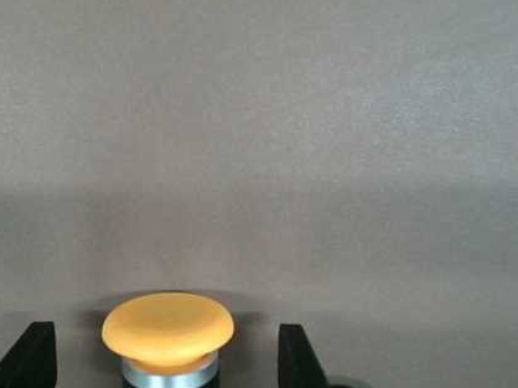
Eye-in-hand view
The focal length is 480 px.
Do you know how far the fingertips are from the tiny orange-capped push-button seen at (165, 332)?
3.6 cm
